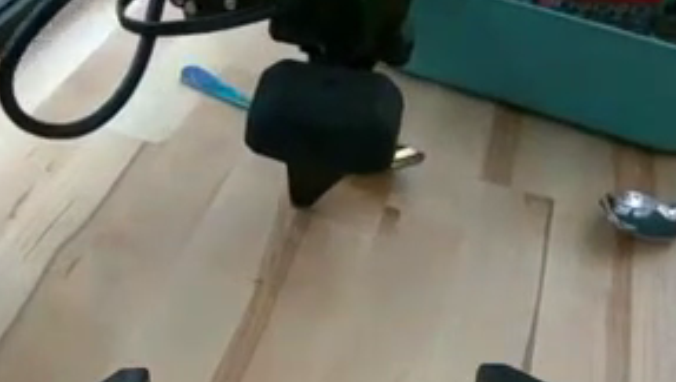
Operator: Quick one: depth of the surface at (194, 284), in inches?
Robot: 14.2 inches
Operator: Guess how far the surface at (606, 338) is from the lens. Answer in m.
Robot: 0.370 meters
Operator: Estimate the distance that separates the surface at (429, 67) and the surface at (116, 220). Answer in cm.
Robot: 23.1 centimeters
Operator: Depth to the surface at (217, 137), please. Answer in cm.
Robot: 45.2 centimeters
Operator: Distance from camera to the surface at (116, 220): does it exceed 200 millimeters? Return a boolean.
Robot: true
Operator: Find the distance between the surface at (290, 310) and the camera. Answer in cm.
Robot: 35.5 centimeters
